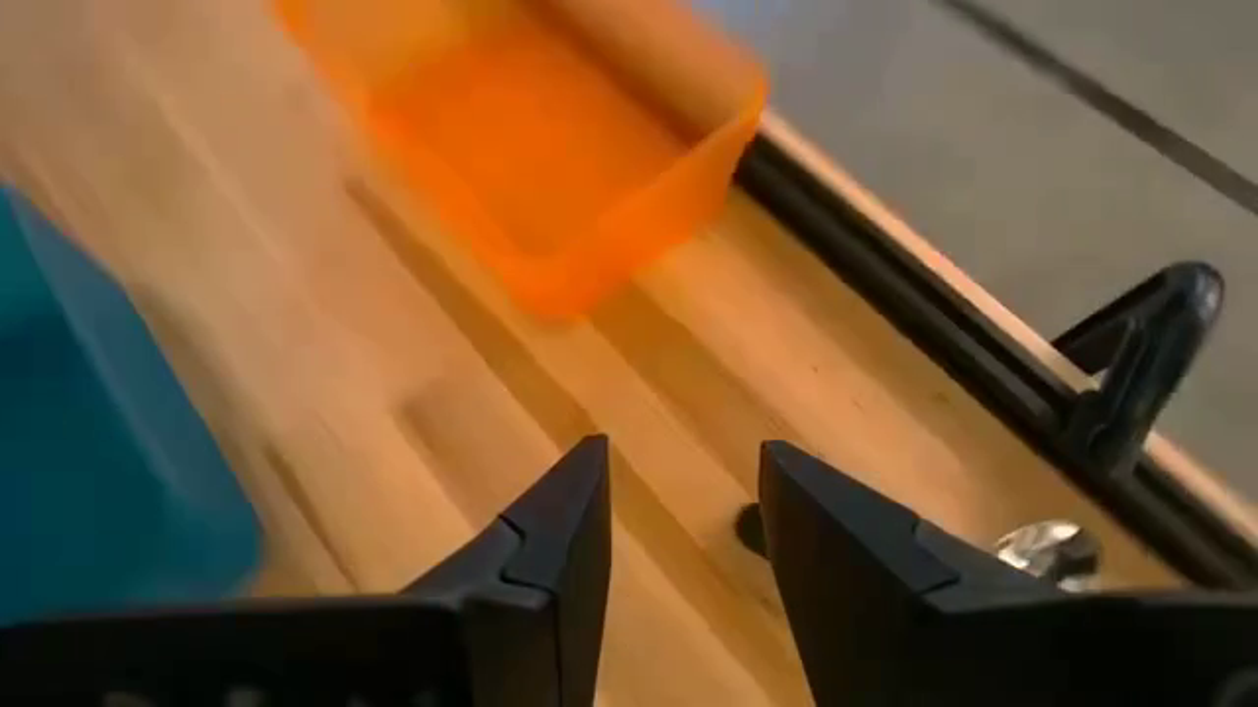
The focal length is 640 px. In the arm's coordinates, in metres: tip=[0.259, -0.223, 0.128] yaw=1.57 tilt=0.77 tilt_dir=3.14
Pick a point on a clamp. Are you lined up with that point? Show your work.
Clamp: pixel (1152, 344)
Where the gripper would land, going straight down: (667, 554)
Error right in the image ≈ 0.174 m
Error up in the image ≈ 0.068 m
Image right, in the arm's axes = (cos(yaw), sin(yaw)) = (cos(1.57), sin(1.57)) = (0.001, 1.000)
Image up, in the arm's axes = (-sin(yaw), cos(yaw)) = (-1.000, 0.001)
Move = error right × image right + error up × image up = 0.174 × (0.001, 1.000) + 0.068 × (-1.000, 0.001) = (-0.068, 0.174) m
Goal = tip + move = (0.259, -0.223) + (-0.068, 0.174) = (0.191, -0.049) m
Length of the move = √((-0.068)² + 0.174²) = 0.187 m
Lined up (within 0.02 m)? 0.187 ≥ 0.02, so no
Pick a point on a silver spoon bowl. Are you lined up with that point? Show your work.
Silver spoon bowl: pixel (1034, 550)
Where the gripper would land, going straight down: (667, 554)
Error right in the image ≈ 0.136 m
Error up in the image ≈ 0.001 m
Image right, in the arm's axes = (cos(yaw), sin(yaw)) = (cos(1.57), sin(1.57)) = (0.001, 1.000)
Image up, in the arm's axes = (-sin(yaw), cos(yaw)) = (-1.000, 0.001)
Move = error right × image right + error up × image up = 0.136 × (0.001, 1.000) + 0.001 × (-1.000, 0.001) = (-0.001, 0.136) m
Goal = tip + move = (0.259, -0.223) + (-0.001, 0.136) = (0.258, -0.087) m
Length of the move = √((-0.001)² + 0.136²) = 0.136 m
Lined up (within 0.02 m)? 0.136 ≥ 0.02, so no
